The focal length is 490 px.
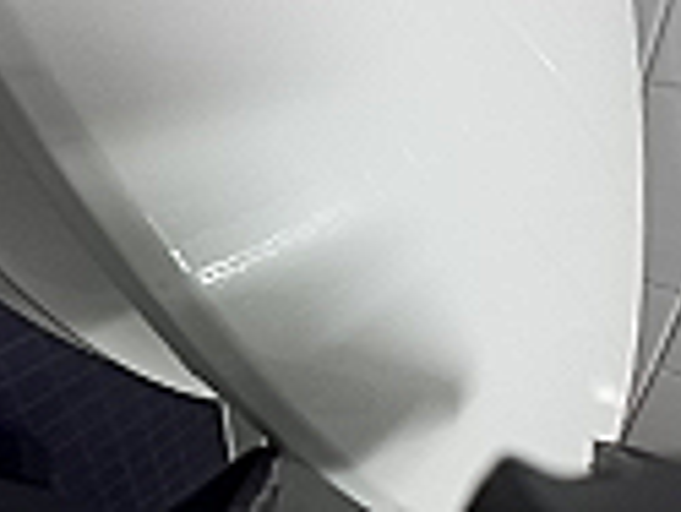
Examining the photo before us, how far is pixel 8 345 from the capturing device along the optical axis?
0.625 meters

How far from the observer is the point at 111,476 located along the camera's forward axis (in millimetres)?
814

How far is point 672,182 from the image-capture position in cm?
44.3

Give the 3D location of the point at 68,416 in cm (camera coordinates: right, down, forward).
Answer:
(-40.7, 24.1, 72.1)

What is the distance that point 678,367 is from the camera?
19.44 inches

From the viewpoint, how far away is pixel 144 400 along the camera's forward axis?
0.830 m

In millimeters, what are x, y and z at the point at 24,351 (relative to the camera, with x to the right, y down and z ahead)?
(-420, 127, 644)

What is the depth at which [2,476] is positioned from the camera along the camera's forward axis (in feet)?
2.163

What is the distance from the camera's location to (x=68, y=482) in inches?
29.43

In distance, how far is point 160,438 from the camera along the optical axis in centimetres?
88.4

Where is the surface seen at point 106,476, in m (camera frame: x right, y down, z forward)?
(-0.393, 0.370, 0.806)

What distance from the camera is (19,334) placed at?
24.93 inches
